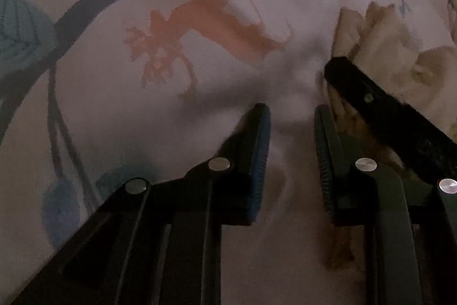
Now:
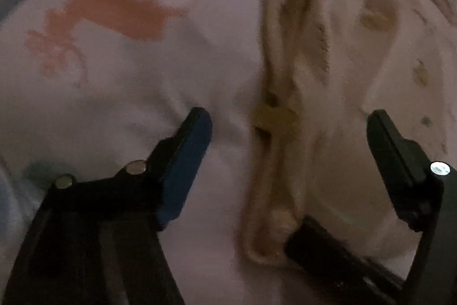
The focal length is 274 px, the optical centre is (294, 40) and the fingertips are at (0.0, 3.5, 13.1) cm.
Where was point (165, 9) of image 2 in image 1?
[267, 40]
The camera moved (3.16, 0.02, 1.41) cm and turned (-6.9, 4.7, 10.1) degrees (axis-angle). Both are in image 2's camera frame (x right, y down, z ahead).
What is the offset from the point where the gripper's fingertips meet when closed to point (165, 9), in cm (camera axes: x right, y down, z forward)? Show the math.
In image 1: (267, 40)
Lens distortion: too large to triangulate
Estimated depth ≈ 11.3 cm
Right of the camera ≈ -5.8 cm
Down from the camera ≈ -1.4 cm
Offset = (right, down, depth) − fingertips = (-5.8, -1.4, 11.3) − (0.0, 3.5, 13.1) = (-5.8, -4.9, -1.8) cm
Between the fingers? no
